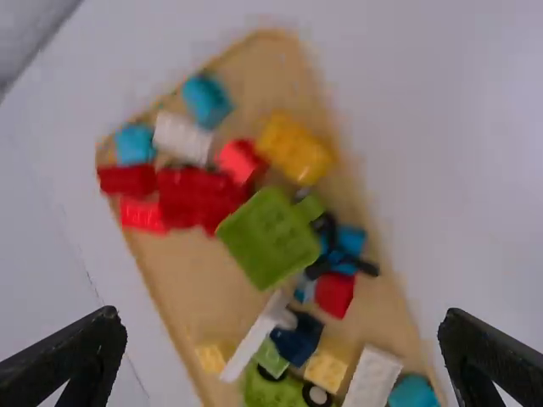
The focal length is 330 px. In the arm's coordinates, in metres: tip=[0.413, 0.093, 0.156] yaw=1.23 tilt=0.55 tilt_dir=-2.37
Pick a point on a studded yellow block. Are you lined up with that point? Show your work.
Studded yellow block: at (325, 370)
Spot straight below the gripper: (394, 205)
Gap right in the picture ≈ -0.045 m
Gap up in the picture ≈ -0.152 m
Picture right, in the arm's axes = (cos(yaw), sin(yaw)) = (cos(1.23), sin(1.23)) = (0.334, 0.942)
Picture up, in the arm's axes = (-sin(yaw), cos(yaw)) = (-0.942, 0.334)
Move = gap right × picture right + gap up × picture up = -0.045 × (0.334, 0.942) + (-0.152) × (-0.942, 0.334) = (0.128, -0.093) m
Target = tip + move = (0.413, 0.093) + (0.128, -0.093) = (0.541, 0.000) m
Length of the move = √(0.128² + (-0.093)²) = 0.158 m
Lined up (within 0.02 m)? 0.158 ≥ 0.02, so no
